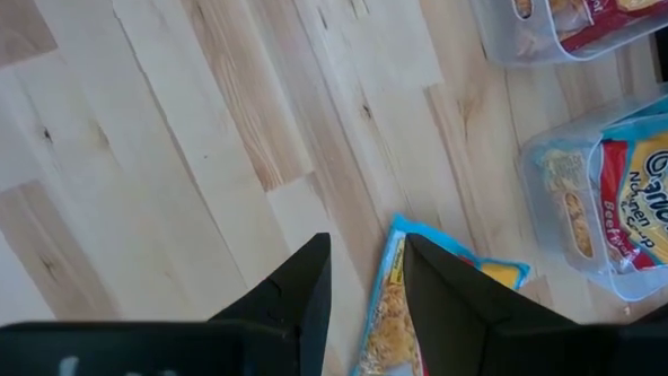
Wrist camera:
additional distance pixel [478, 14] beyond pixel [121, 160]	0.05 meters
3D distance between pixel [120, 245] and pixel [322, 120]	0.18 meters
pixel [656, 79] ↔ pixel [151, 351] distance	0.48 meters
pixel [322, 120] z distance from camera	0.29 meters
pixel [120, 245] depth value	0.27 meters
